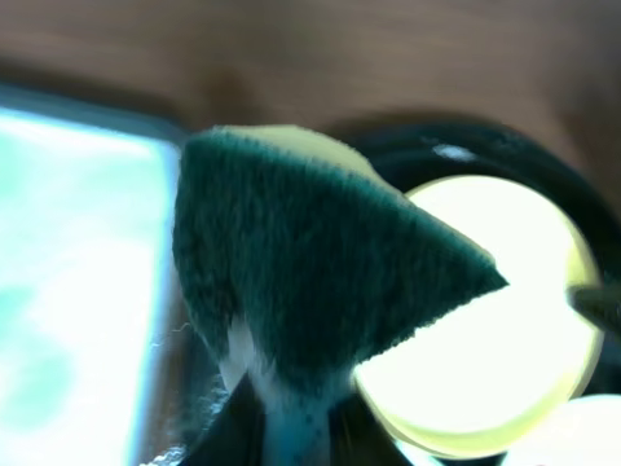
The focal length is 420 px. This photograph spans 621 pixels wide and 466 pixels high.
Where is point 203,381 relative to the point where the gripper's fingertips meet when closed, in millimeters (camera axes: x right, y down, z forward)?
(-61, 56, 157)

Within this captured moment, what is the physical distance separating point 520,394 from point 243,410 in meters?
0.294

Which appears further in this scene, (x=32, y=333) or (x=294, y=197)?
(x=32, y=333)

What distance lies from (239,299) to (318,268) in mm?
19

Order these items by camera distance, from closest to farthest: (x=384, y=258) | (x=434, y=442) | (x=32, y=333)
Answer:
(x=384, y=258), (x=32, y=333), (x=434, y=442)

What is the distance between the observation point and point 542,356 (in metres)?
0.304

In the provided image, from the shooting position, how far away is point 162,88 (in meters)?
0.251

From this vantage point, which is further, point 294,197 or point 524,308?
point 524,308

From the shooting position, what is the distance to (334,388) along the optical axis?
7.5 cm

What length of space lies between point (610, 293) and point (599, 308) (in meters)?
0.015

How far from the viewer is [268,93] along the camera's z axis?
10.54 inches

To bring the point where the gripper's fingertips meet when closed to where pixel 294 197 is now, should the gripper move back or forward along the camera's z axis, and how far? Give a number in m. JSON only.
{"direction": "back", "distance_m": 0.020}

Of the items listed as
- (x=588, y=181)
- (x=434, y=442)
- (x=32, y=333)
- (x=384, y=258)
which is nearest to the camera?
(x=384, y=258)

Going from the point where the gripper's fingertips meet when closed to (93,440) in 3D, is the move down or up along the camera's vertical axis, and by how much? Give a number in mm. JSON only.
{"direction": "down", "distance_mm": 86}

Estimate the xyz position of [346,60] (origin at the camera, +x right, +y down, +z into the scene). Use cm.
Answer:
(2.3, -11.5, 28.1)

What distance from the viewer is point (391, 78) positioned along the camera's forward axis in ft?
0.950

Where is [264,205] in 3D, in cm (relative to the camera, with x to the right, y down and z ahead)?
(-0.9, -0.5, 7.8)

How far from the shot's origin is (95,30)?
242mm

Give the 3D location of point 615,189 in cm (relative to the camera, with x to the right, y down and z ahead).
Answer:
(24.3, -3.5, 34.0)

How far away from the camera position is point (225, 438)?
2.36 inches

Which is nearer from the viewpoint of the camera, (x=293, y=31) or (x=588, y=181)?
(x=293, y=31)

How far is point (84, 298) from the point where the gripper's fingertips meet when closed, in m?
0.190

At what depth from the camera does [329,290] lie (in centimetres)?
7.4

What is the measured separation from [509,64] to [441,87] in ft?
0.200

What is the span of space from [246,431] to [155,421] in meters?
0.218

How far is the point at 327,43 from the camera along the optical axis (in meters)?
0.278

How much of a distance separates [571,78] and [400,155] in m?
0.165
